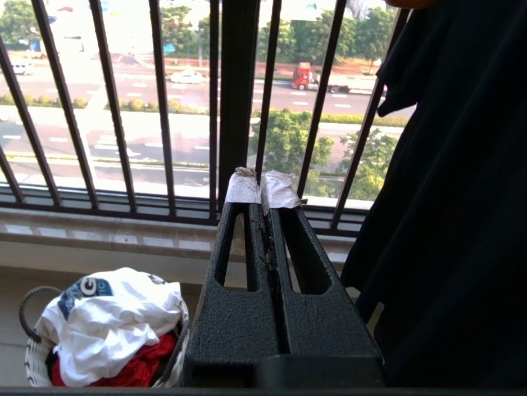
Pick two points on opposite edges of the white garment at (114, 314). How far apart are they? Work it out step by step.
Physical size ≈ 22.2 cm
Edge pixels: (101, 272), (129, 360)
Size in pixels = √((129 − 101)² + (360 − 272)²) = 92 px
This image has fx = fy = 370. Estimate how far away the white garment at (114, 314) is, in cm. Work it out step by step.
Distance from the camera = focal length × physical size / size in pixels = 370 × 22.2 / 92 = 89.3 cm
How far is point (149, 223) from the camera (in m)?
1.247
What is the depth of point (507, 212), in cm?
36.2
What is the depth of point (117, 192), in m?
1.233
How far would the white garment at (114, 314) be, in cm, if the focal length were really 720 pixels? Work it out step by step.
Distance from the camera = focal length × physical size / size in pixels = 720 × 22.2 / 92 = 173.7 cm
